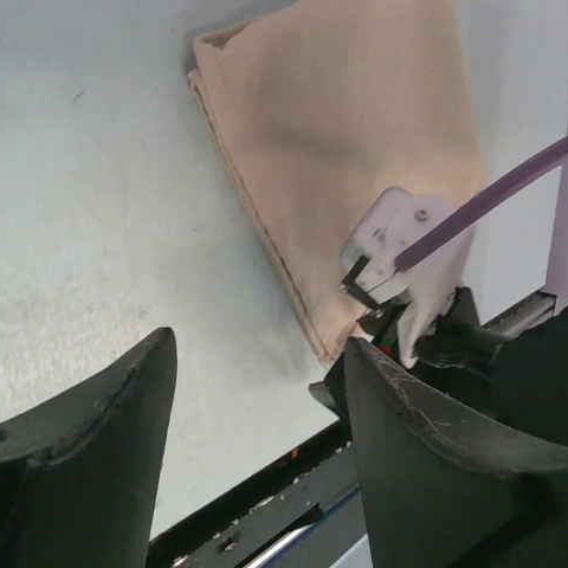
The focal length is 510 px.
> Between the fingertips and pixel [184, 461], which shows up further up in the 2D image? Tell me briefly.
The fingertips are further up in the 2D image.
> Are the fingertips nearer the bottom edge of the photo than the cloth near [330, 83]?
Yes.
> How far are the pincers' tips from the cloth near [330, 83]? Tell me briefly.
The distance separating the cloth near [330, 83] from the fingertips is 9.8 inches.
